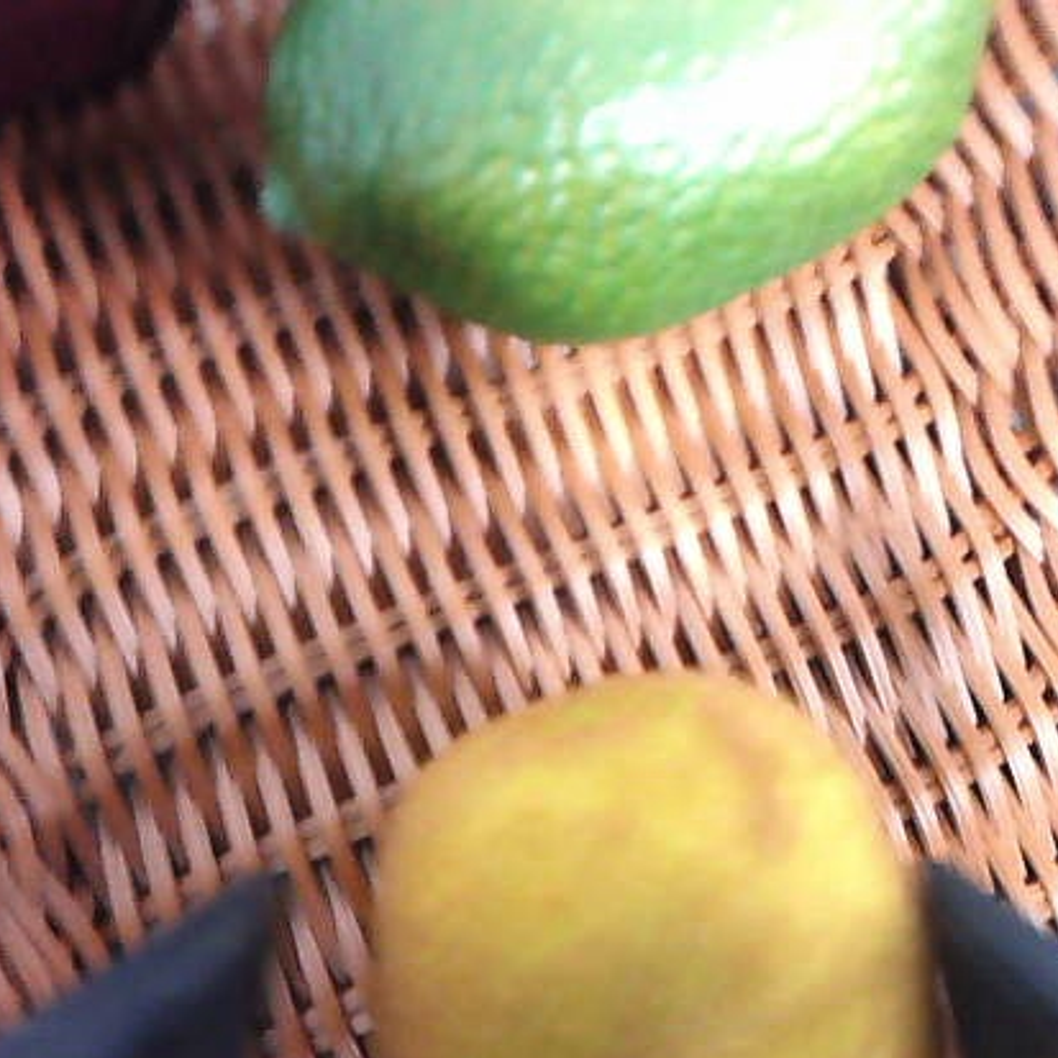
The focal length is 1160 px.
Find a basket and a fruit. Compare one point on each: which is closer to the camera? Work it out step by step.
Basket: pixel (170, 531), depth ≈ 14.9 cm
Fruit: pixel (654, 1005), depth ≈ 9.7 cm
Depths: 9.7 < 14.9
Answer: fruit
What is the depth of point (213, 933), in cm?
10.5
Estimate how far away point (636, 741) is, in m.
0.109
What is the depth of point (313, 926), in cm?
14.5
